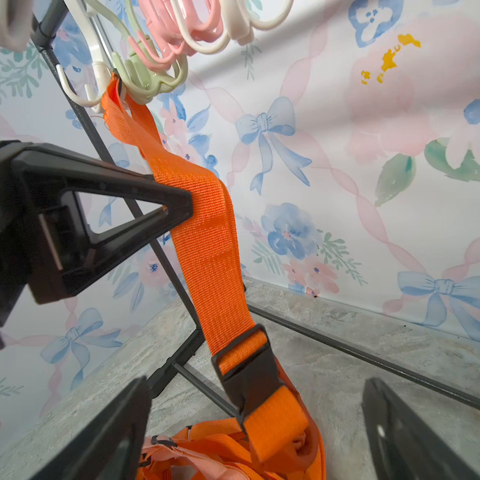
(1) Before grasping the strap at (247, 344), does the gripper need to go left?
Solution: yes
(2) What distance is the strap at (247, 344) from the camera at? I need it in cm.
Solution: 20.8
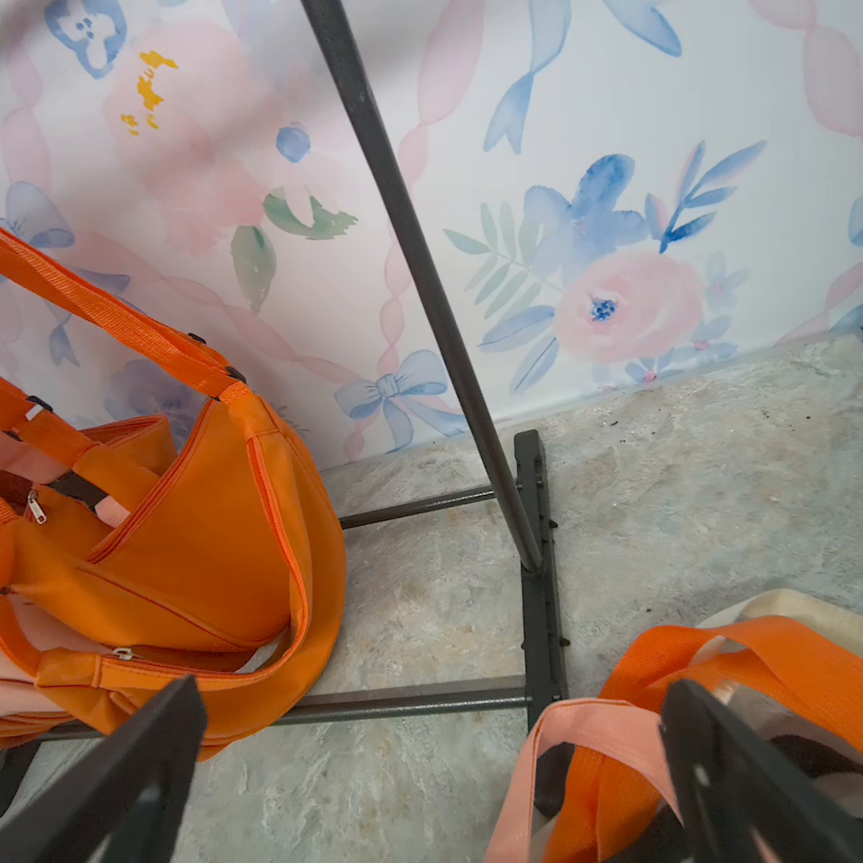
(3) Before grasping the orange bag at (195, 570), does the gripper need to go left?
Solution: yes
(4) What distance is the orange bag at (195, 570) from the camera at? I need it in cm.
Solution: 39.8
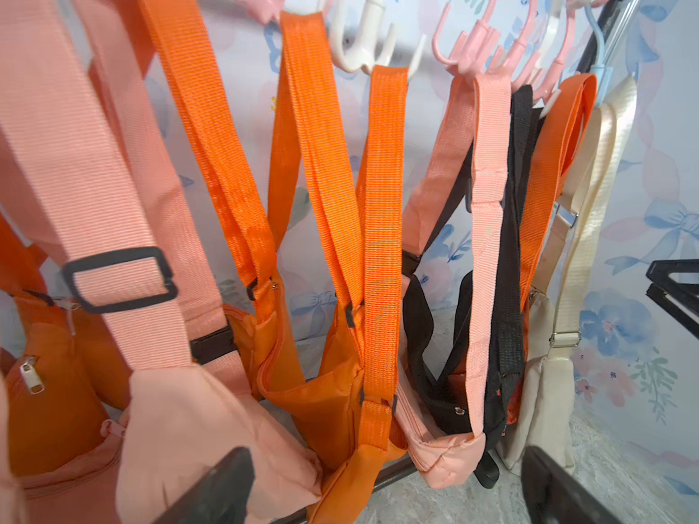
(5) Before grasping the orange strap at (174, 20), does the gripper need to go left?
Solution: yes
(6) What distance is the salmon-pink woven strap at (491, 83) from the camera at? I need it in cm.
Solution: 25.0
